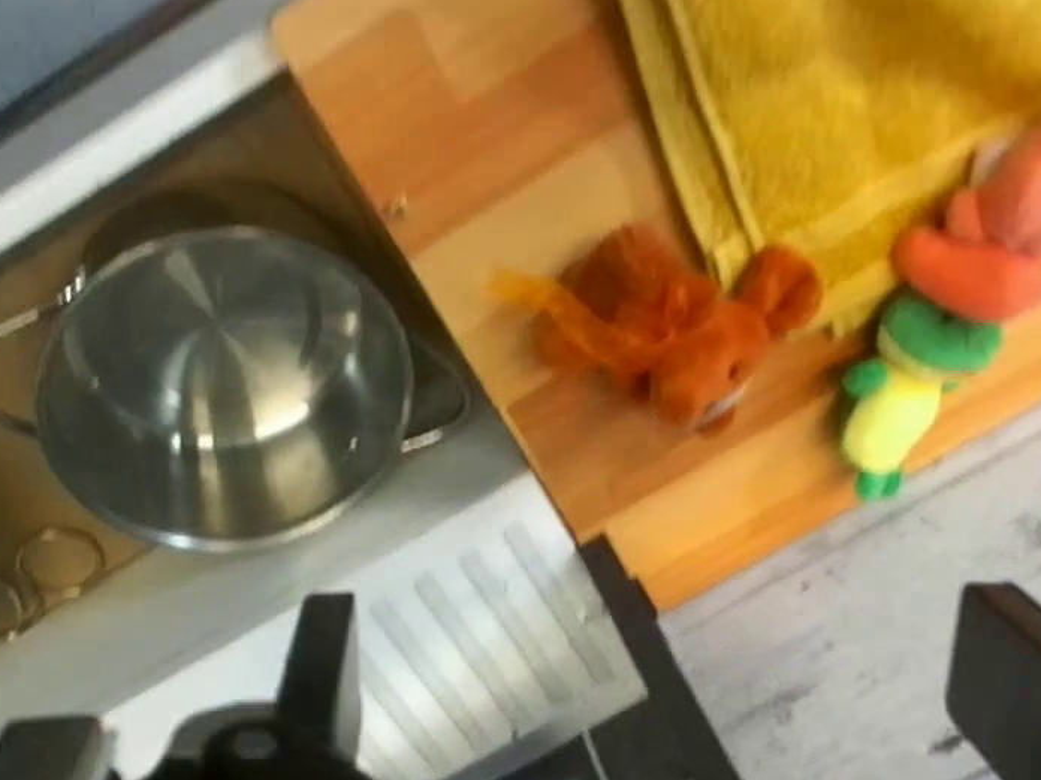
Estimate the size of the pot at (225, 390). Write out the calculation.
True size ≈ 12.7 cm
Edges: (88, 250), (330, 520)
Size in the image = √((330 − 88)² + (520 − 250)²) = 363 px
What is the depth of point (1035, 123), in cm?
32.2
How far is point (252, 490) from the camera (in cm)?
42.2
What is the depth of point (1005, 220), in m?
0.316
